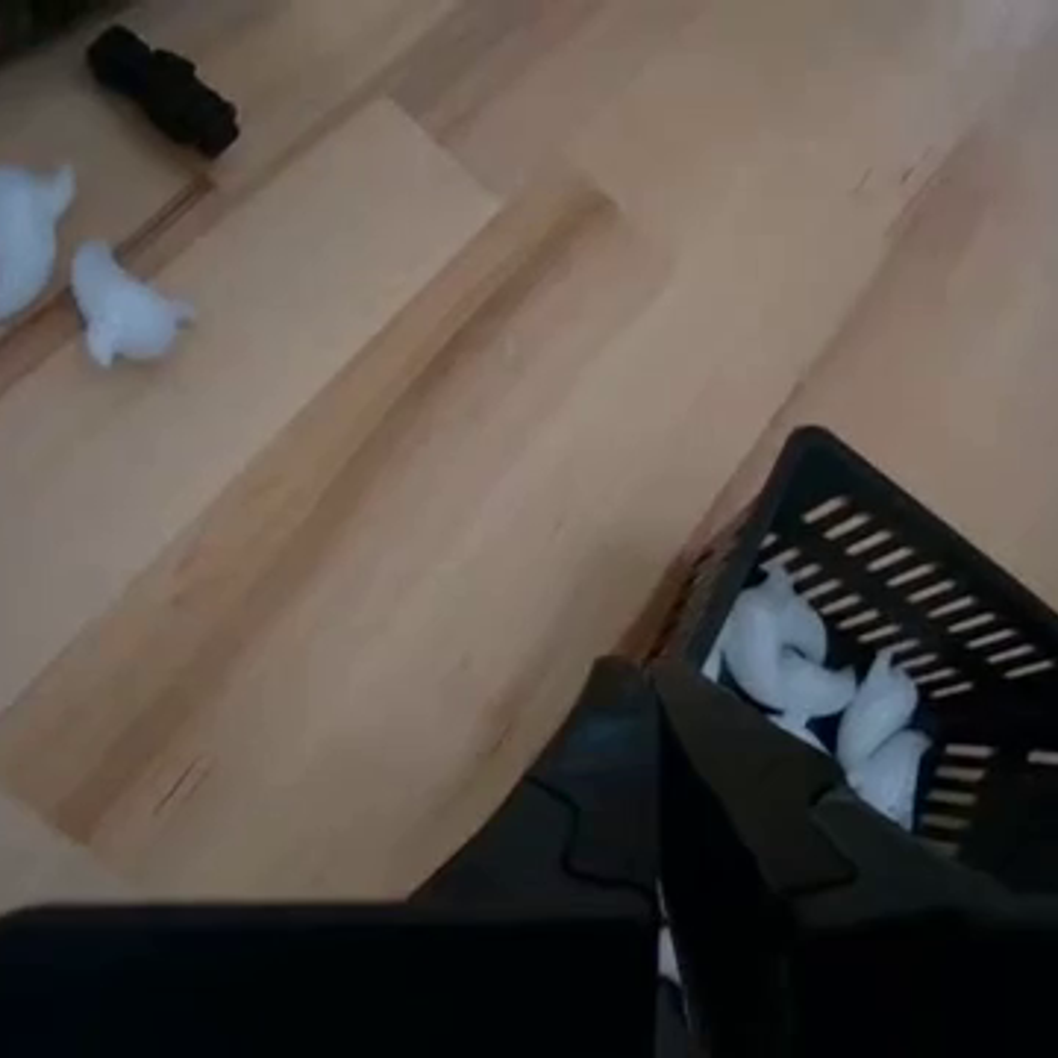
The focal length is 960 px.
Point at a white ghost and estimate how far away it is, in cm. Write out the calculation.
Position in the image: (13, 207)
Endpoints: (0, 169), (43, 288)
Span in pixels = sqrt((43 - 0)^2 + (288 - 169)^2) = 127 px
Physical span: about 2.6 cm
Depth = focal length * physical span / span in pixels = 960 * 2.6 / 127 = 19.7 cm
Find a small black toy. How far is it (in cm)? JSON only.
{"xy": [142, 72], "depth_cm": 20.8}
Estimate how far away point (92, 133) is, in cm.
21.1
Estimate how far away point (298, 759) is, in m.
0.201
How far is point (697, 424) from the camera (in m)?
0.259
